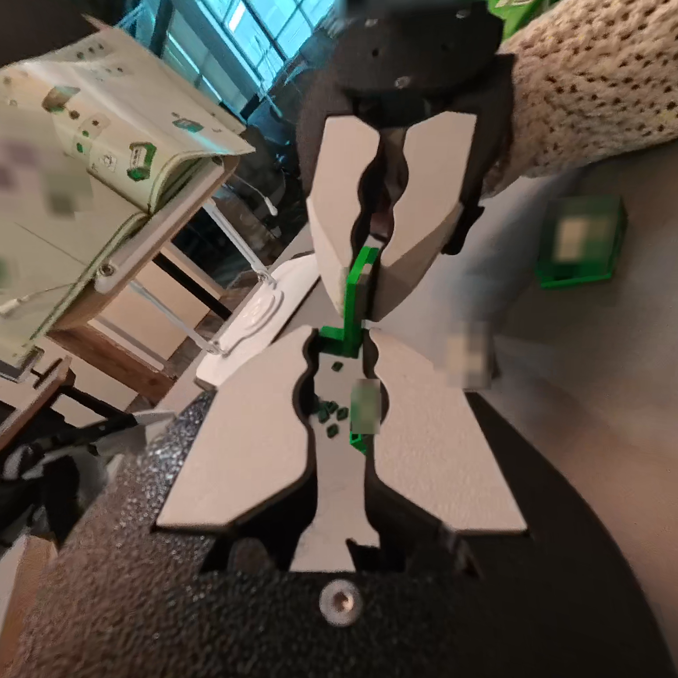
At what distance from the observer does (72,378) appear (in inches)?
64.30

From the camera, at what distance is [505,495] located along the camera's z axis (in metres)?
0.067

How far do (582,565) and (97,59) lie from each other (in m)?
0.580

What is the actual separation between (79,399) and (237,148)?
172.7 cm

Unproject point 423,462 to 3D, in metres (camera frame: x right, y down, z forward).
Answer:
(0.018, 0.026, 0.074)

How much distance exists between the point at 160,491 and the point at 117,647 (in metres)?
0.027

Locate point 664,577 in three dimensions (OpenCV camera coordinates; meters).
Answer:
(0.098, 0.072, 0.104)

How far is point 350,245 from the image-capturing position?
0.469ft

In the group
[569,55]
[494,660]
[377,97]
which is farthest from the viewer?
[569,55]

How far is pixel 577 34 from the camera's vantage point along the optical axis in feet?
0.631

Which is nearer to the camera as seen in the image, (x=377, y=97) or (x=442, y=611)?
(x=442, y=611)

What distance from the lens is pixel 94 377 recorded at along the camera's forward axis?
3156mm

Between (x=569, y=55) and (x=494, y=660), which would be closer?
(x=494, y=660)

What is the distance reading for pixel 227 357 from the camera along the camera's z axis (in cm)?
46.5

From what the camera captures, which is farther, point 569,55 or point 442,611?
point 569,55

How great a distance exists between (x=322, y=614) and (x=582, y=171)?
12.15 inches

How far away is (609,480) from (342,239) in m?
0.136

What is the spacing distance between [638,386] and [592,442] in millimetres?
30

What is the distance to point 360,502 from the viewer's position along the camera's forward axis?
19.0 cm

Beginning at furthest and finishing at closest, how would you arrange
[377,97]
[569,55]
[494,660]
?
[569,55] > [377,97] > [494,660]

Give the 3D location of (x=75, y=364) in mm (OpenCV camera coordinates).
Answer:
(-2292, 227, 3046)

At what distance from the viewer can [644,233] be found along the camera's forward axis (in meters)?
0.189

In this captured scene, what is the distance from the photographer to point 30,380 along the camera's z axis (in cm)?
281.4
